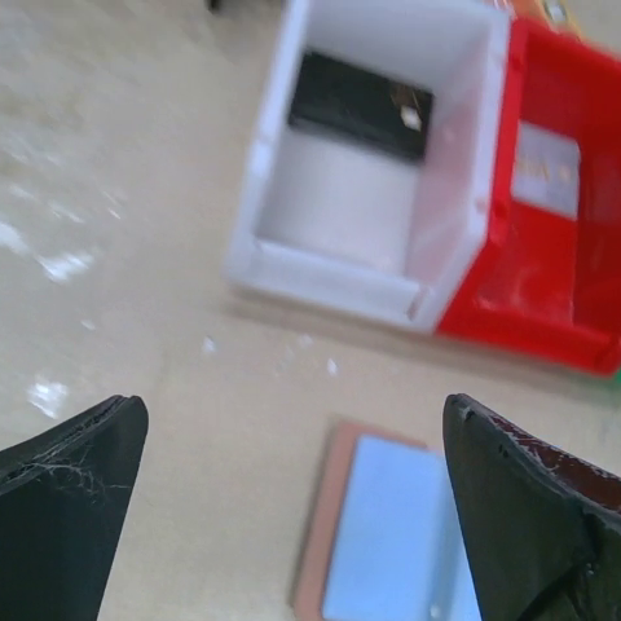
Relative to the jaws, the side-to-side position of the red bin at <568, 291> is 17.4 cm to the right.
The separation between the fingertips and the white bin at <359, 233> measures 21.3 cm.
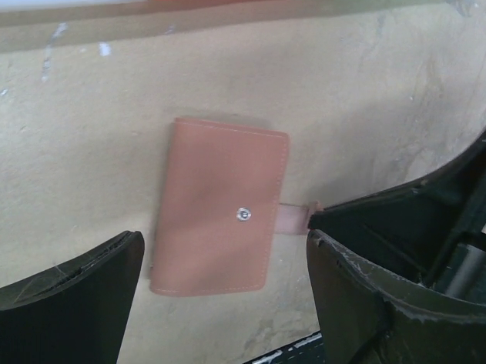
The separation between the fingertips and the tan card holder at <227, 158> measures 6.7 cm.
